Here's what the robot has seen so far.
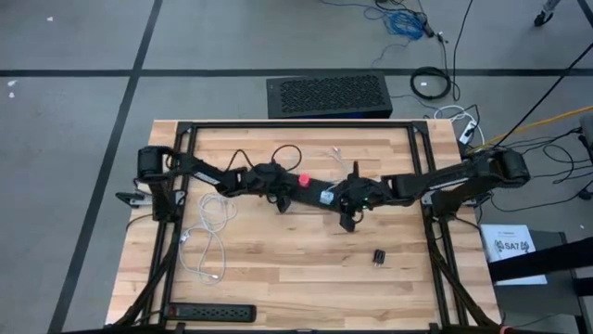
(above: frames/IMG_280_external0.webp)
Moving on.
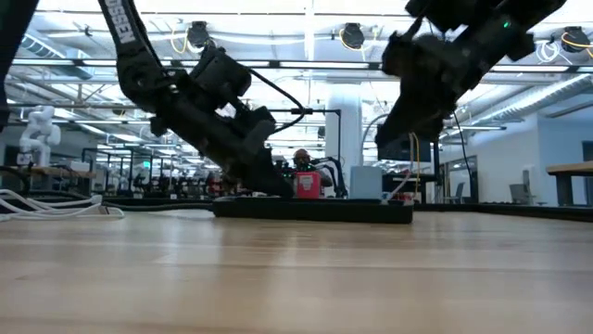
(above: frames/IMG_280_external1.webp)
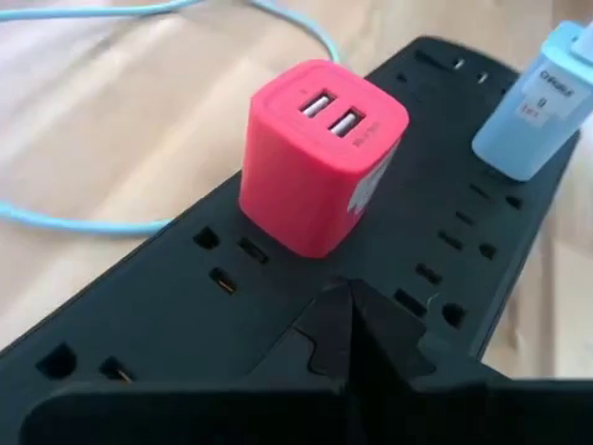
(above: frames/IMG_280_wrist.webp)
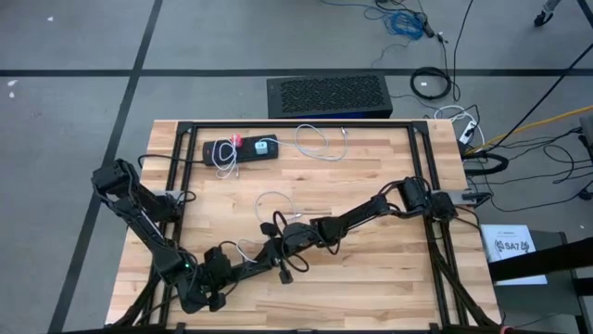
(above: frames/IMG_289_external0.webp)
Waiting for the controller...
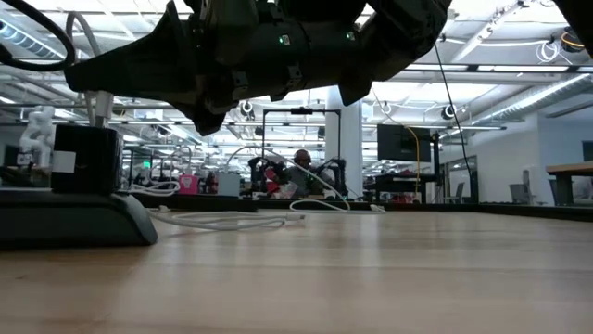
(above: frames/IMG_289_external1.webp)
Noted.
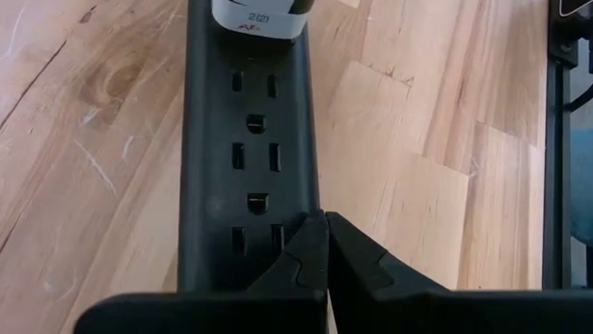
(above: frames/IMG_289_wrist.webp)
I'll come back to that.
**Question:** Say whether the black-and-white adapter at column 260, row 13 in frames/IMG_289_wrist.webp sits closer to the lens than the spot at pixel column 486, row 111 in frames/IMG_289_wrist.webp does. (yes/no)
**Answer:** yes

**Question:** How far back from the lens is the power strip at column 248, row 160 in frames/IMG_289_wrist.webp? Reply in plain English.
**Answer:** 11.1 cm or so.

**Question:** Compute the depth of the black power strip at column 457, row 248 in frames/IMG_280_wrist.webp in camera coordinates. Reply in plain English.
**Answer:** About 12.2 cm from the camera.

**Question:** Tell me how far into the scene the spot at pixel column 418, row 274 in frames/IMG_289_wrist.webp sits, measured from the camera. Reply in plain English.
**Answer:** The spot at pixel column 418, row 274 in frames/IMG_289_wrist.webp sits about 6.3 cm away.

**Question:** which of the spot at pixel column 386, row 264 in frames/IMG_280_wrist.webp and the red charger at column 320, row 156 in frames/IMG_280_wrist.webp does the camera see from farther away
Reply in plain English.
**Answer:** The spot at pixel column 386, row 264 in frames/IMG_280_wrist.webp is the farther one.

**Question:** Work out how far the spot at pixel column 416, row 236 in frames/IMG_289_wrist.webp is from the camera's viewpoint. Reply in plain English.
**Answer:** Roughly 15.6 cm from the viewpoint.

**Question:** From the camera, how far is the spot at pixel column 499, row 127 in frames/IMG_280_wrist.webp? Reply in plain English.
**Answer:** 14.0 cm.

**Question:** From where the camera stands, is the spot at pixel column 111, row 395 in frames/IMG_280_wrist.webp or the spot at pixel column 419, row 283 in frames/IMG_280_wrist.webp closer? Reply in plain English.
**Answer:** The nearer one is the spot at pixel column 111, row 395 in frames/IMG_280_wrist.webp.

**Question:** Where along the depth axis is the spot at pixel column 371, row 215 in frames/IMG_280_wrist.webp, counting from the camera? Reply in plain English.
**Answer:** 12.0 cm, roughly.

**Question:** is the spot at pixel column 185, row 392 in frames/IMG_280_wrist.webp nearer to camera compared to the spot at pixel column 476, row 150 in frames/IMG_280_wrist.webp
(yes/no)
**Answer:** yes

